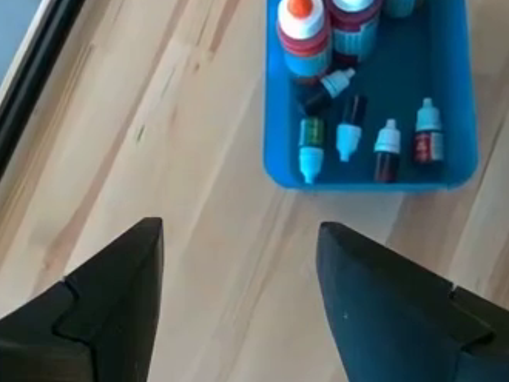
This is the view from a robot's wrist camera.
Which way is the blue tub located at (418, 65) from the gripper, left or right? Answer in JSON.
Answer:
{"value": "right"}
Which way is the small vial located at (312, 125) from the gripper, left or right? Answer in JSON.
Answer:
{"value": "right"}
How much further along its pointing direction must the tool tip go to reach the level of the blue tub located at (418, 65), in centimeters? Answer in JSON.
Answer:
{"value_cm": 27.6}
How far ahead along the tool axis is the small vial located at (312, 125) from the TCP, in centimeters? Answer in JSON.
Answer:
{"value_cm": 25.6}
